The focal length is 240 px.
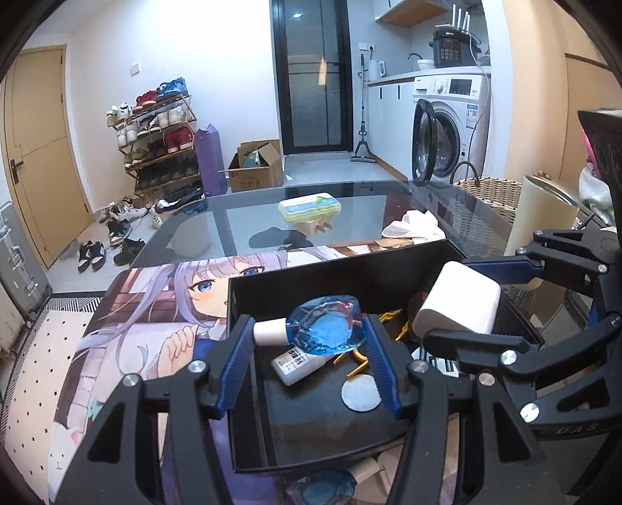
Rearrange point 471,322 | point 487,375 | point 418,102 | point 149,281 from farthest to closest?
1. point 418,102
2. point 149,281
3. point 471,322
4. point 487,375

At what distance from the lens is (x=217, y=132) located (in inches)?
62.22

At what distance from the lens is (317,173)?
2.071 m

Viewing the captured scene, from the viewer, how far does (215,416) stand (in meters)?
0.062

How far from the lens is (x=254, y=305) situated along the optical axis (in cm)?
16.5

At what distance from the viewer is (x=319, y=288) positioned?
6.69 inches

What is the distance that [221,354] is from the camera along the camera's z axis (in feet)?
0.278

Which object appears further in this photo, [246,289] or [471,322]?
[246,289]

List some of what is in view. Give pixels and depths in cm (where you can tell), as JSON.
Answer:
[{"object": "yellow-green lidded container", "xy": [310, 208], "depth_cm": 32.3}, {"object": "open black box", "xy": [334, 280], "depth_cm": 16.9}, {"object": "white tube", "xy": [297, 361], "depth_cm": 15.7}, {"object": "glass table", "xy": [241, 218]}, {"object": "beige cylinder", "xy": [539, 218]}, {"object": "small blue faceted bottle", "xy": [327, 324], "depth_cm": 11.3}]

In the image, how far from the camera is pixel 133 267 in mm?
297

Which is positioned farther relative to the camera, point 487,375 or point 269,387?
point 269,387

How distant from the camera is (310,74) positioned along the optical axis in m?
1.949

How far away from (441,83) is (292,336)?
1.323 metres

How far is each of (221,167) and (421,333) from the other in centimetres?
192.0

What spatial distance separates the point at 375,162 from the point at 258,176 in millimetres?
1348

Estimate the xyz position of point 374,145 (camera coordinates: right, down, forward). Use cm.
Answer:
(67.7, -118.2, 224.3)

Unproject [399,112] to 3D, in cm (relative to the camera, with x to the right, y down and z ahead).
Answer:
(71.4, -115.3, 153.7)

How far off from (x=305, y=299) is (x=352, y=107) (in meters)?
2.608
